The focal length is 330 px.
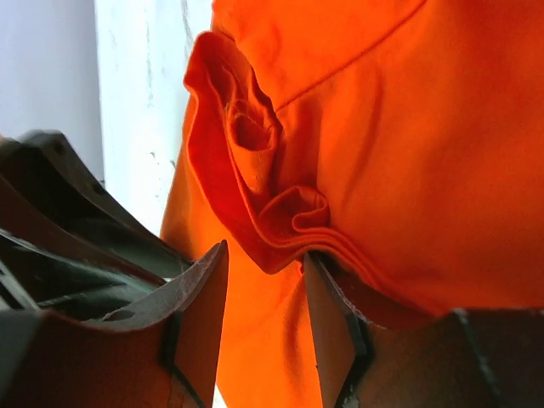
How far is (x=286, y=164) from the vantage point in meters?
0.13

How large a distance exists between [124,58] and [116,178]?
24.0cm

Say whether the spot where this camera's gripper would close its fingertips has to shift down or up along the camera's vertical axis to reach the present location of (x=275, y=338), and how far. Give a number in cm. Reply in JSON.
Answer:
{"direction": "down", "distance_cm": 4.3}

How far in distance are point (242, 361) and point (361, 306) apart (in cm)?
13.3

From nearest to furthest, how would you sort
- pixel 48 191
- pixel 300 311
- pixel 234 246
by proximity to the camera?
pixel 300 311, pixel 234 246, pixel 48 191

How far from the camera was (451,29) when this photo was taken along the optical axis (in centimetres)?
8.0

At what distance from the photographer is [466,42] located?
0.08 meters

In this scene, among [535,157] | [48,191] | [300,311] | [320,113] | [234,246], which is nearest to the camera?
[535,157]

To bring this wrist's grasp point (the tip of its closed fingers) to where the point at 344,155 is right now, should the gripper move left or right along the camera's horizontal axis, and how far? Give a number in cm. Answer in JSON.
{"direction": "right", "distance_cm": 2.7}

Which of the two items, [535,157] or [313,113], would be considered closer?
[535,157]

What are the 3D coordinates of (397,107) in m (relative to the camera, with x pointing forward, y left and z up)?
(0.095, -0.037, 0.028)

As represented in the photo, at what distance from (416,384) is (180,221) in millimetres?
192

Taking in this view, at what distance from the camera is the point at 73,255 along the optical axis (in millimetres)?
174

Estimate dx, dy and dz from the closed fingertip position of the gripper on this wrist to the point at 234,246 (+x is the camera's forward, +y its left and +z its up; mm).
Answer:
(23, 17, -1)

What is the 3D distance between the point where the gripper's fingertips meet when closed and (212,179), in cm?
4.5

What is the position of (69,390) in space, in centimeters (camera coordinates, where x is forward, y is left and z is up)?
(3.9, 2.4, -2.2)

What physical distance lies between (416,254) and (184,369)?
0.07m

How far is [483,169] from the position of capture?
82mm

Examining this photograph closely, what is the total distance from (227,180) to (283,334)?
0.08m

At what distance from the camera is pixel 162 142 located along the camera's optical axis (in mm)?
321

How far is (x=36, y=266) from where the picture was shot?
18.5 cm

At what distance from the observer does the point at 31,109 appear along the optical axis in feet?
1.89

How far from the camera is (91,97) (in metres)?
0.61

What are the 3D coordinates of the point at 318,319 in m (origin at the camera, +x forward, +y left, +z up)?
(0.113, -0.016, -0.039)

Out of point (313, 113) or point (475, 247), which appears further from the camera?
point (313, 113)

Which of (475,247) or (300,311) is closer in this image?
(475,247)

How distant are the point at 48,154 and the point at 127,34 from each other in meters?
0.23
